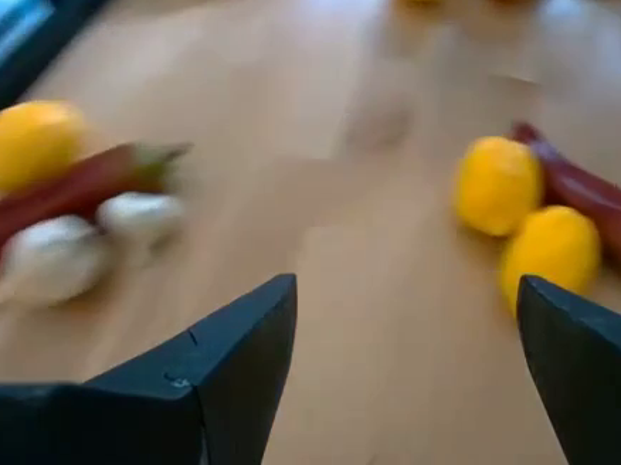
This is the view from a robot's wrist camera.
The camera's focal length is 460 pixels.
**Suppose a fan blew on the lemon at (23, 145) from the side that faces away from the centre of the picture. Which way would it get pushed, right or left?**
right

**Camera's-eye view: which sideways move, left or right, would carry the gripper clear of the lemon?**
right

